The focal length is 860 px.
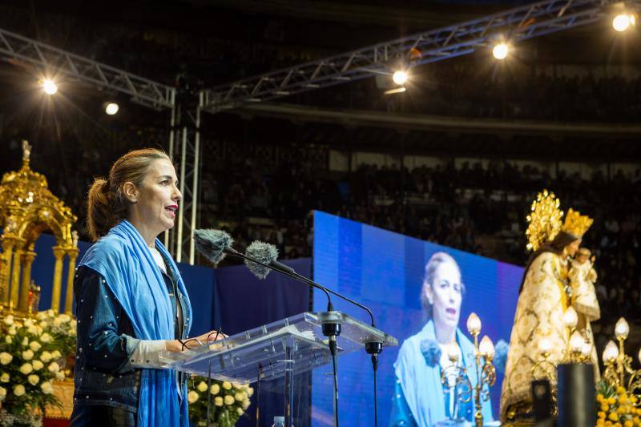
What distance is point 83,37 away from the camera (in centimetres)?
1709

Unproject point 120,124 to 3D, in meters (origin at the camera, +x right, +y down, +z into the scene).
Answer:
(-3.92, -1.74, 16.94)

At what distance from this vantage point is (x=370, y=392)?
803 cm

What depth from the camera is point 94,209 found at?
309cm

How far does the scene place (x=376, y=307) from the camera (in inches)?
324

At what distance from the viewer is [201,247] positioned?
2.89 m

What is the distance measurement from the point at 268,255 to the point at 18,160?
41.6 ft

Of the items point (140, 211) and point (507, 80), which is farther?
point (507, 80)

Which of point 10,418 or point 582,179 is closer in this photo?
point 10,418

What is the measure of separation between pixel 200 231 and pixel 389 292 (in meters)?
5.70

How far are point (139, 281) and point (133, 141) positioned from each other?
48.9 ft

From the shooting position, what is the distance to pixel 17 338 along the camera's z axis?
557cm

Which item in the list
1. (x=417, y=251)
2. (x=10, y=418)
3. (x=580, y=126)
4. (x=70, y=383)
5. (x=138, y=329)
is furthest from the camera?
(x=580, y=126)

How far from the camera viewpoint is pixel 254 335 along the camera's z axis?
2.60 metres

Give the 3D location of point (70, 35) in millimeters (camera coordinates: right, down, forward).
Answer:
(-4899, -3492, 16953)

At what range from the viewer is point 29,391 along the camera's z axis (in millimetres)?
5484

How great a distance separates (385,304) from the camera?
8.34 metres

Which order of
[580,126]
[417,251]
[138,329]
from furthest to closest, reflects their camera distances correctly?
[580,126] > [417,251] > [138,329]

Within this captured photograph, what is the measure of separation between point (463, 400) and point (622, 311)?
8133mm

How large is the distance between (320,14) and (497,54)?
28.8 feet

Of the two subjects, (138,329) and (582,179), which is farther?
(582,179)

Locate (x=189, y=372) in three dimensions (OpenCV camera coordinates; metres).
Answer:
(-0.42, 0.51, 2.76)

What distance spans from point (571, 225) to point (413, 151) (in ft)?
41.0
